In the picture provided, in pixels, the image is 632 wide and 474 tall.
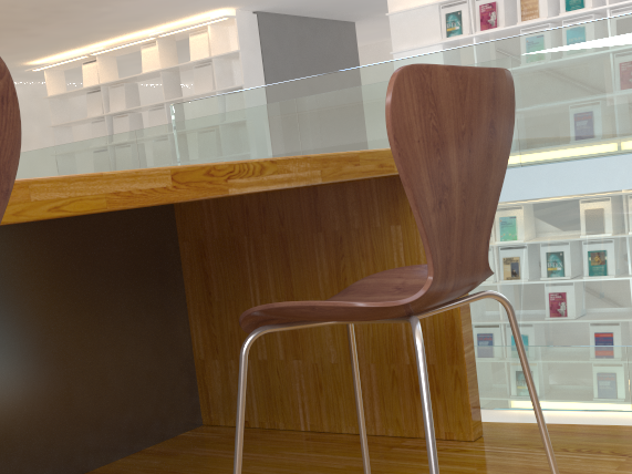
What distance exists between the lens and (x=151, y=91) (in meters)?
14.6

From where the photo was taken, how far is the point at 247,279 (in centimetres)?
229

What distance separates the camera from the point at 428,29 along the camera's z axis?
8544 millimetres

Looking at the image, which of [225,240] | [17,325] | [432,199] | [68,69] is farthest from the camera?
[68,69]

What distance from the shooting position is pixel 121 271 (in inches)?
87.3

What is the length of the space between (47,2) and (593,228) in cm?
730

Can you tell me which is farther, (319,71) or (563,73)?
(319,71)

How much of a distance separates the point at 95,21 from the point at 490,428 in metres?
7.95

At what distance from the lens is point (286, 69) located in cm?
1027

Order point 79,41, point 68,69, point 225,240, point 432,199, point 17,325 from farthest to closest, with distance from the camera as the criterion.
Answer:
1. point 68,69
2. point 79,41
3. point 225,240
4. point 17,325
5. point 432,199

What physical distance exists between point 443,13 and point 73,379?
6942mm

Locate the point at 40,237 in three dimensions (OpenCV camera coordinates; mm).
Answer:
(-579, 0, 2028)

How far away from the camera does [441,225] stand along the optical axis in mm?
1344

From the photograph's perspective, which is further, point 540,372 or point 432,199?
point 540,372

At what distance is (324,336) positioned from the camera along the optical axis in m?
2.18

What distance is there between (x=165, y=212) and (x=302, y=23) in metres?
8.52

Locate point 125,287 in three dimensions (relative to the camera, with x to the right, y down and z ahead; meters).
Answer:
(-0.44, 0.12, 2.23)

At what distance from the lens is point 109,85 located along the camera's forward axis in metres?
10.8

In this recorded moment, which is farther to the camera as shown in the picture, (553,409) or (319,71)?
(319,71)

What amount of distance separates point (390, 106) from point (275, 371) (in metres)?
1.16

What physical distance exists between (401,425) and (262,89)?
837 millimetres

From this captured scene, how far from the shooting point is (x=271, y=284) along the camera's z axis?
2.25 metres

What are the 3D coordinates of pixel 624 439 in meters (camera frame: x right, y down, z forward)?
(0.59, 0.39, 1.92)
